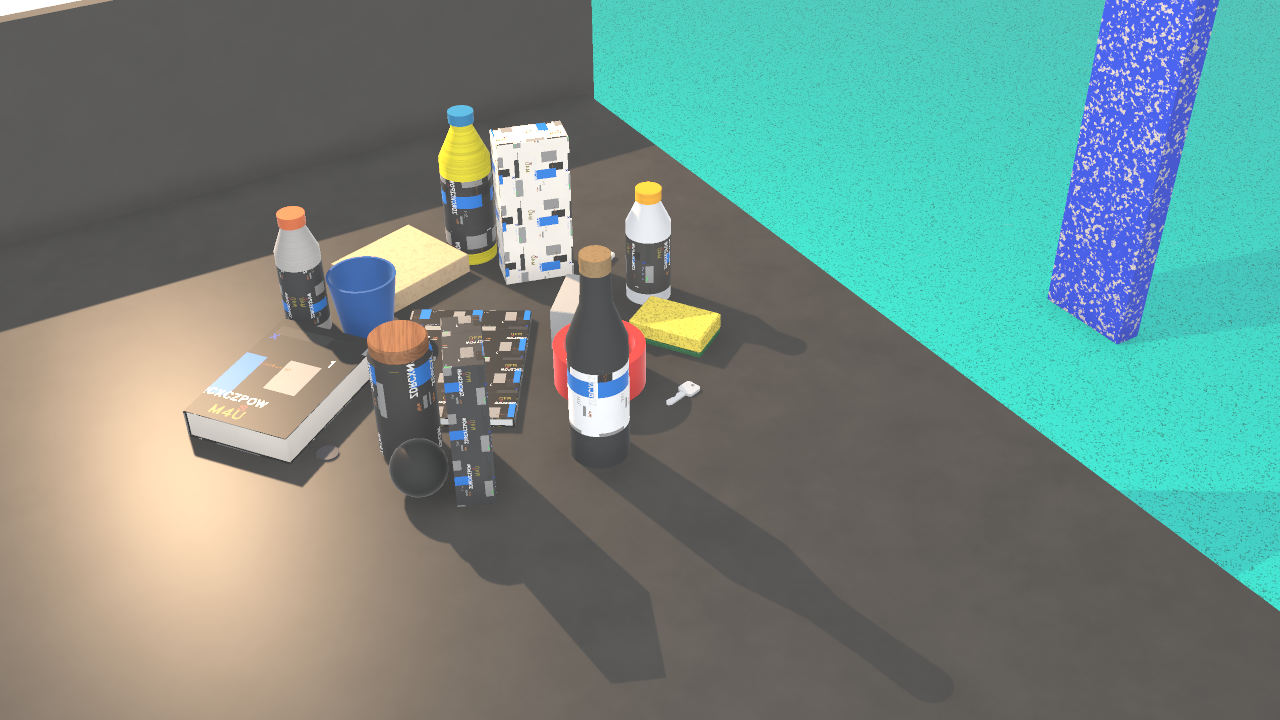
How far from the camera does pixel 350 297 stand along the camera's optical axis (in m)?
1.52

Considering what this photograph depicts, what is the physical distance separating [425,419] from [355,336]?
202mm

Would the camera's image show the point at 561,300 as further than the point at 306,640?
Yes

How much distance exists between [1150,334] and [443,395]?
1.95 metres

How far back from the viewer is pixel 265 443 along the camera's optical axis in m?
1.41

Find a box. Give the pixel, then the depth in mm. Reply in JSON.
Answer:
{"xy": [468, 409], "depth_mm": 1291}

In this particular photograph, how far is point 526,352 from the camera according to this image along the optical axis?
61.44 inches

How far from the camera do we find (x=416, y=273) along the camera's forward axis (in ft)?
5.42

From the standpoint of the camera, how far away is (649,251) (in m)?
1.60

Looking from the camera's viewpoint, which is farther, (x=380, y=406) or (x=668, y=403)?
(x=668, y=403)

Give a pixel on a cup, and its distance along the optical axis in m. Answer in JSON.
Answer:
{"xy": [358, 302], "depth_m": 1.529}

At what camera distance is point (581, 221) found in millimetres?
1797

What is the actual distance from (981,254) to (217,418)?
2.18 metres

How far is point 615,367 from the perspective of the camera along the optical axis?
52.67 inches

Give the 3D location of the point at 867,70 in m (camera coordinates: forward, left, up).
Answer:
(4.026, -0.648, 0.824)

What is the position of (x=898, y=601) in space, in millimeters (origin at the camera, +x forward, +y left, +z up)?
(1253, -229, -214)

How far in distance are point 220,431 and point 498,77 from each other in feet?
2.56

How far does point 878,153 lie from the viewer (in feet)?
11.86

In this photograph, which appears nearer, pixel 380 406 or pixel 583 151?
pixel 380 406
